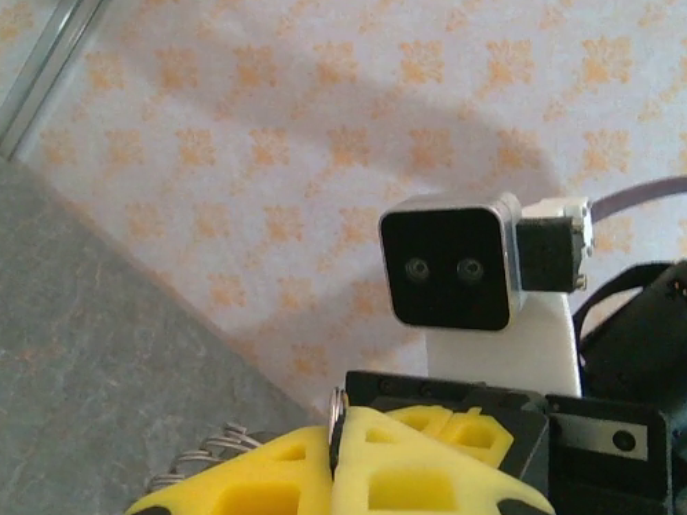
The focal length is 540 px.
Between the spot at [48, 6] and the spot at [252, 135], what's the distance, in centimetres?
26.5 cm

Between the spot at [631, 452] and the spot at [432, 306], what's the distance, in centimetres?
7.1 cm

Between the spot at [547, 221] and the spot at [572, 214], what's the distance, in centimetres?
1.7 cm

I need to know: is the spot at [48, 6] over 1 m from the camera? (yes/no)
No

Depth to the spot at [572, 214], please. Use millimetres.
178 mm

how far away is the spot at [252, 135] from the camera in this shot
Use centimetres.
63.9 cm

